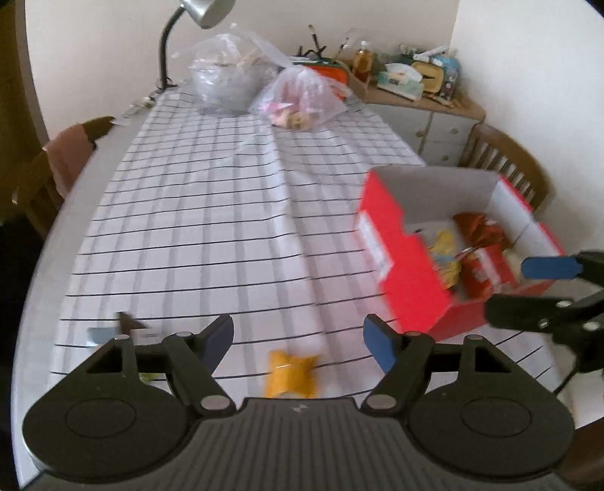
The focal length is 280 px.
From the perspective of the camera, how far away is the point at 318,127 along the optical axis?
641 millimetres

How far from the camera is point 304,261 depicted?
36.9 centimetres

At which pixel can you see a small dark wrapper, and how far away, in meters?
[128, 324], 0.240 meters

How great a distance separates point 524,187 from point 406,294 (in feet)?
2.923

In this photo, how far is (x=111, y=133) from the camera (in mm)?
615

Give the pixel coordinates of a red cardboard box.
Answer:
(408, 272)

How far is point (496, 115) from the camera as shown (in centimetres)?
85.4

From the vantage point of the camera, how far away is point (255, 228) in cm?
40.5

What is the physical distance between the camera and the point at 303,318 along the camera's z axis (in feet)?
1.036

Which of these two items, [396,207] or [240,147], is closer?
[396,207]

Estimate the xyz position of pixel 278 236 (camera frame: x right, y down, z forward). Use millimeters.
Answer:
(-29, -23, 396)

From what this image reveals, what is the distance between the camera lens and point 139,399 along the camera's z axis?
0.055 metres

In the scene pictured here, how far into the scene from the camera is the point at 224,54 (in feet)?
1.913

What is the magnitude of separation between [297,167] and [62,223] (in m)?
0.465

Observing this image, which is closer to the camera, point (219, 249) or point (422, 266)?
point (422, 266)

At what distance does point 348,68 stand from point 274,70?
1.327 ft

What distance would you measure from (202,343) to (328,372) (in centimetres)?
21.3

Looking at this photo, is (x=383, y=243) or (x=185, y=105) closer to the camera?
(x=383, y=243)

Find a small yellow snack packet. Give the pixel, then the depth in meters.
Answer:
(290,371), 0.253 meters

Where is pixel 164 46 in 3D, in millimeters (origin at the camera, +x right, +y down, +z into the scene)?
(-424, -646, 636)
